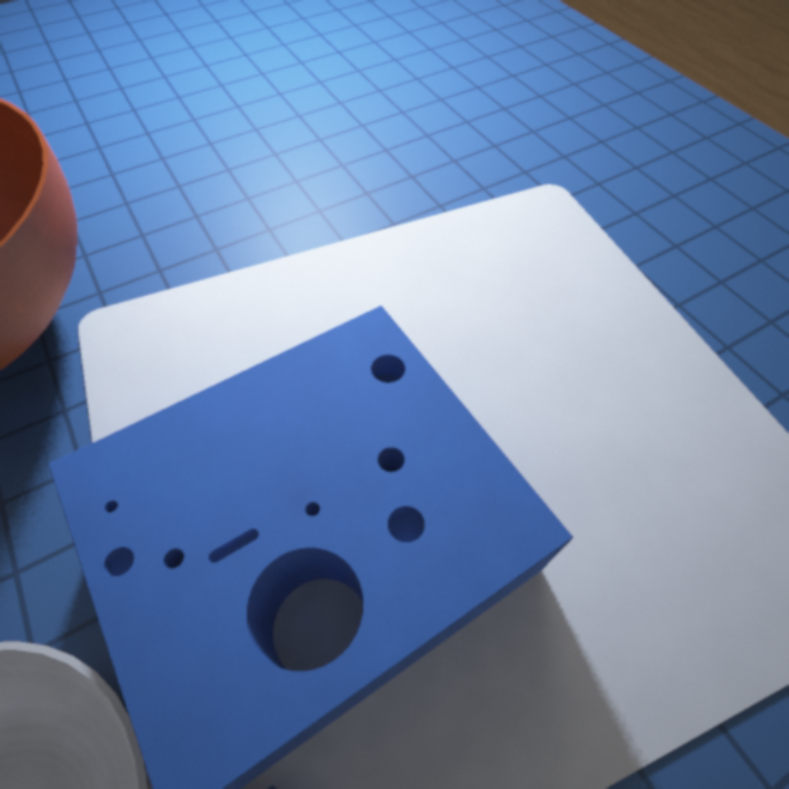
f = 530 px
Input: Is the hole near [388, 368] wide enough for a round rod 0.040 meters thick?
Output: no
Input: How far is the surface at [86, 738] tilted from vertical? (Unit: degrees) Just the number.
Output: 52
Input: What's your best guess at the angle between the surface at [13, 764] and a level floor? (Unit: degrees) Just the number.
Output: 4
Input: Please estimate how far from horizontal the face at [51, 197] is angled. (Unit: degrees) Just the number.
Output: 89
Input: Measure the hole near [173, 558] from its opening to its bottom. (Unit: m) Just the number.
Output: 0.015
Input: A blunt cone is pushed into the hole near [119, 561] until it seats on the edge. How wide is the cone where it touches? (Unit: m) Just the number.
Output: 0.013
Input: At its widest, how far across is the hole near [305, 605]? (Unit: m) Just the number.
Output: 0.049
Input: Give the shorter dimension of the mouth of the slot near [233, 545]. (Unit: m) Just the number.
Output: 0.006
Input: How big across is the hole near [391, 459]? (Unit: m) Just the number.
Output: 0.013
